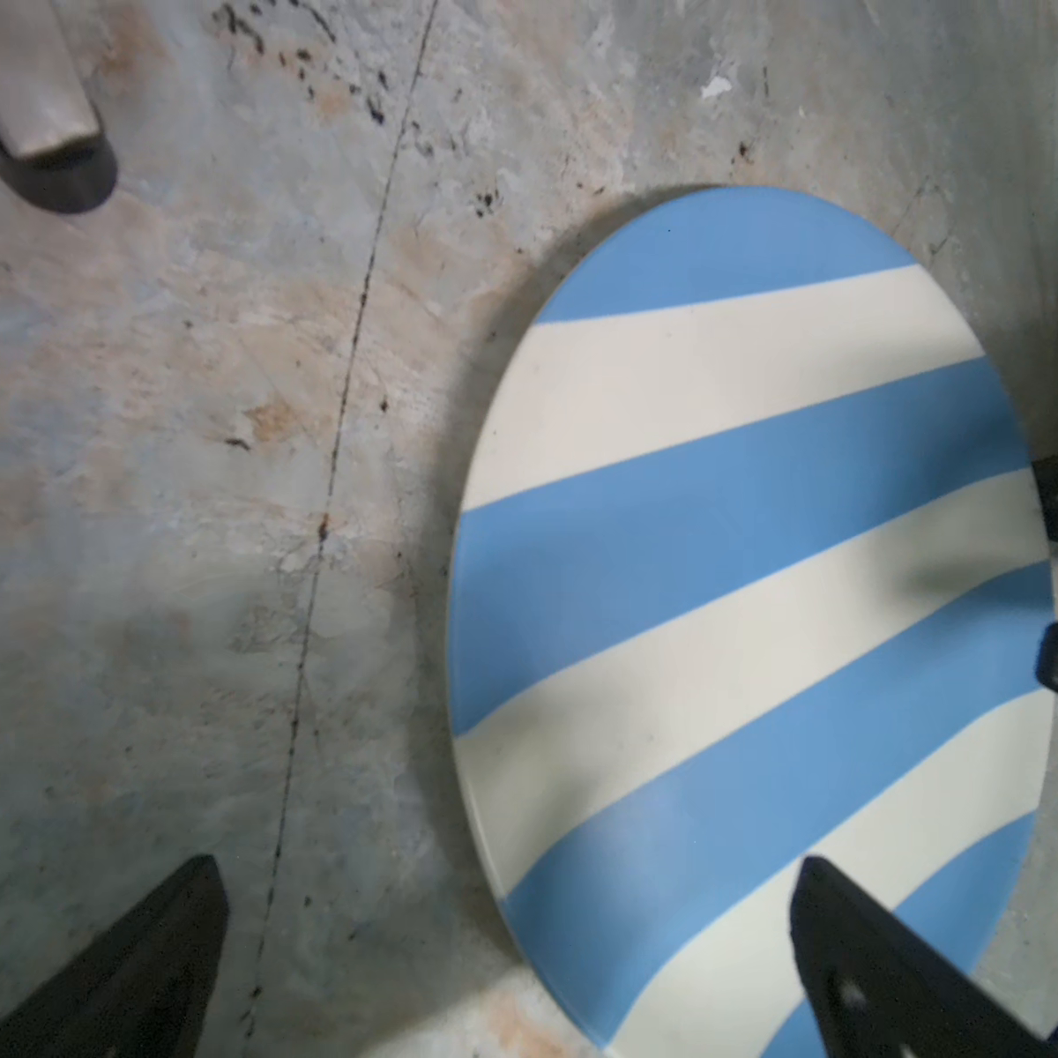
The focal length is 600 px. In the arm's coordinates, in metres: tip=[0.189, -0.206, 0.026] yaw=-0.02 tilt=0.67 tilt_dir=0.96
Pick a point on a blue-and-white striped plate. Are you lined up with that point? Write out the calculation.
Blue-and-white striped plate: pixel (749, 614)
Where the gripper would land if lowered vertically: (467, 849)
Offset right in the picture: about 0.070 m
Offset up in the picture: about 0.038 m
Picture right, in the arm's axes = (cos(yaw), sin(yaw)) = (cos(-0.02), sin(-0.02)) = (1.000, -0.020)
Picture up, in the arm's axes = (-sin(yaw), cos(yaw)) = (0.020, 1.000)
Move = offset right * picture right + offset up * picture up = 0.070 * (1.000, -0.020) + 0.038 * (0.020, 1.000) = (0.071, 0.037) m
New position = tip + move = (0.189, -0.206) + (0.071, 0.037) = (0.260, -0.169) m
Distance to move = sqrt(0.071^2 + 0.037^2) = 0.080 m
Lined up (within 0.02 m)? 0.080 >= 0.02, so no
